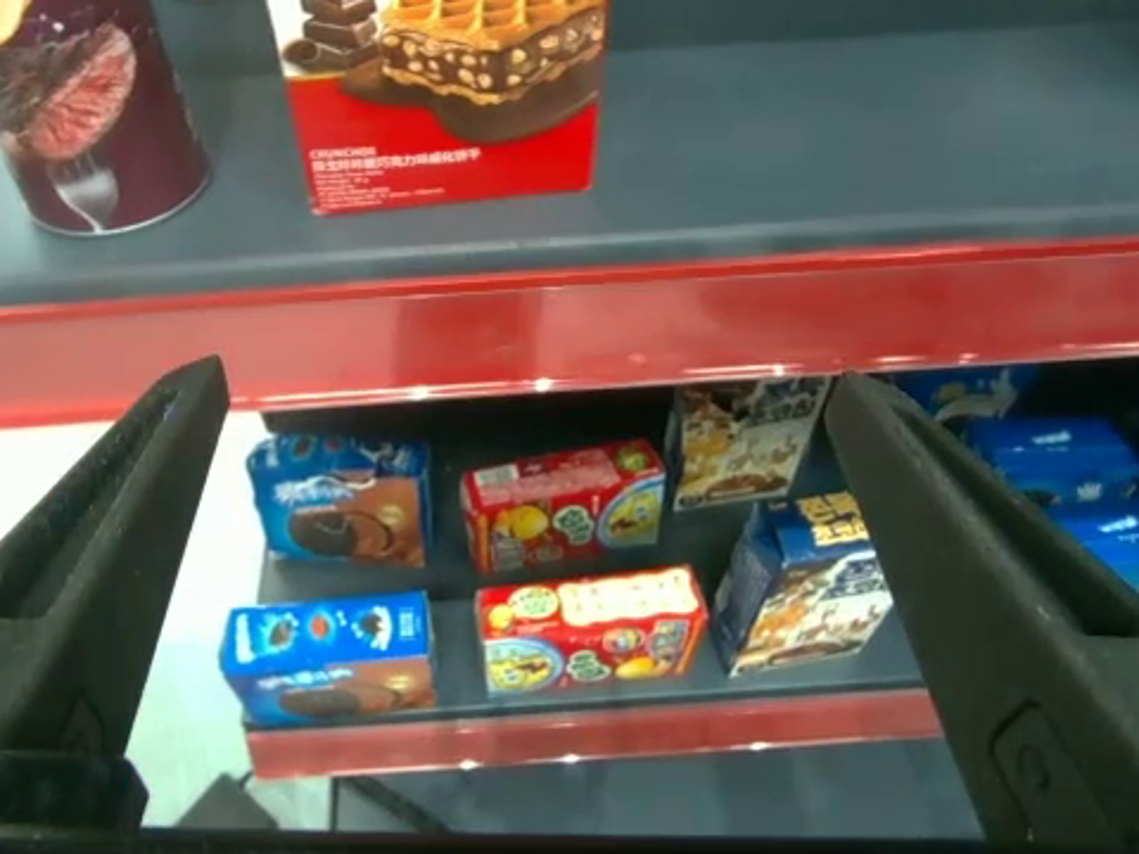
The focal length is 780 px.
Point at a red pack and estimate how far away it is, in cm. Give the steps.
Pixel: (556, 506)
Edges: (465, 524), (664, 487)
Size in pixels = √((664 - 465)² + (524 - 487)²) = 202 px
Physical size ≈ 15.3 cm
Distance = focal length · physical size / size in pixels = 780 · 15.3 / 202 = 59.1 cm
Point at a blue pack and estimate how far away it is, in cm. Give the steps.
Pixel: (340, 487)
Edges: (255, 493), (428, 505)
Size in pixels = √((428 - 255)² + (505 - 493)²) = 173 px
Physical size ≈ 13.3 cm
Distance = focal length · physical size / size in pixels = 780 · 13.3 / 173 = 60.0 cm
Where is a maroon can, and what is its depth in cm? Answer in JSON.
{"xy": [62, 58], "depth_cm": 22.5}
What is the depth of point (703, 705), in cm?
55.4
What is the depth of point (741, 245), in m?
0.248
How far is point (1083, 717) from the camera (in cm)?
7.4
